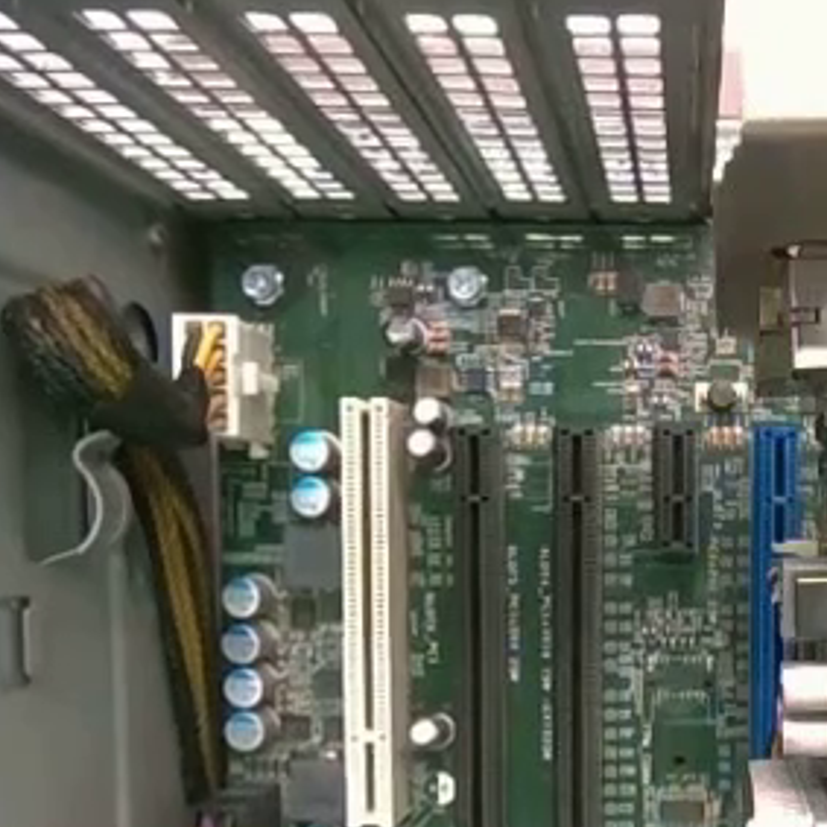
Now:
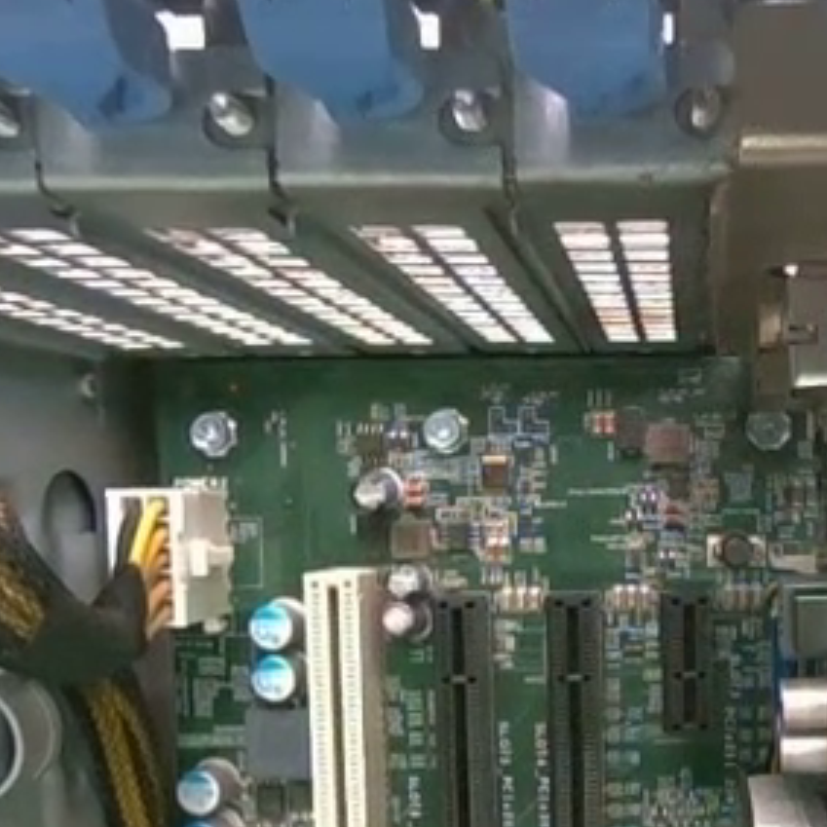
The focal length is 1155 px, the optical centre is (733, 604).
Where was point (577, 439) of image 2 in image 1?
[582, 296]
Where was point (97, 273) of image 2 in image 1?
[190, 80]
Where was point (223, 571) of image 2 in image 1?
[268, 401]
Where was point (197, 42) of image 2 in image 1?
out of view
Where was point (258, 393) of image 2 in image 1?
[303, 249]
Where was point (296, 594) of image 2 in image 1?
[333, 424]
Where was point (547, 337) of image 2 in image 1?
[559, 193]
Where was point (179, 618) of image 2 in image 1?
[232, 428]
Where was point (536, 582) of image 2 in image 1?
[544, 421]
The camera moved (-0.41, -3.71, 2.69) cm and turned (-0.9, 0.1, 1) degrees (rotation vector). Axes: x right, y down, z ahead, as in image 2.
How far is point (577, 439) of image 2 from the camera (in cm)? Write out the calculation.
In image 1: (582, 296)
Lens distortion: small
Without the rotation = (582, 296) rotated by (0.9, -0.1, -1) degrees = (574, 279)
Shift in y = 279 - 439 = -160 px
Pixels from centre = 279 - 604 = -325 px
Depth = (focal length * move down - pixels from centre * move ahead) / shift = (1155 * (-3.71) - (-325) * 2.69) / (-160) = (-4285.05 - (-874.25)) / (-160) = -3410.8 / (-160) = 21.3 cm
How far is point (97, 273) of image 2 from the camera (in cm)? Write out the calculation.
In image 1: (190, 80)
Lens distortion: small
Without the rotation = (190, 80) rotated by (0.9, -0.1, -1) degrees = (174, 67)
Shift in y = 67 - 273 = -206 px
Pixels from centre = 67 - 604 = -537 px
Depth = (focal length * move down - pixels from centre * move ahead) / shift = (1155 * (-3.71) - (-537) * 2.69) / (-206) = (-4285.05 - (-1444.53)) / (-206) = -2840.52 / (-206) = 13.8 cm
